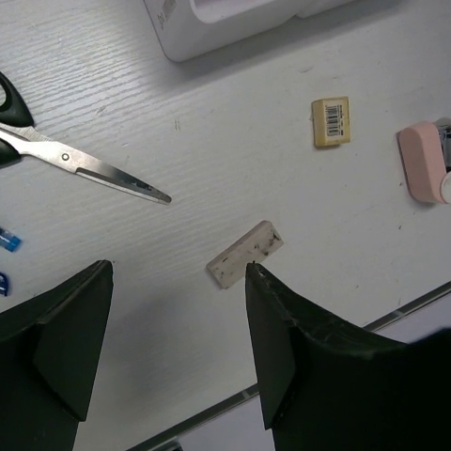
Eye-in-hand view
| range to the beige eraser located at (330, 112) (m) | 0.26 |
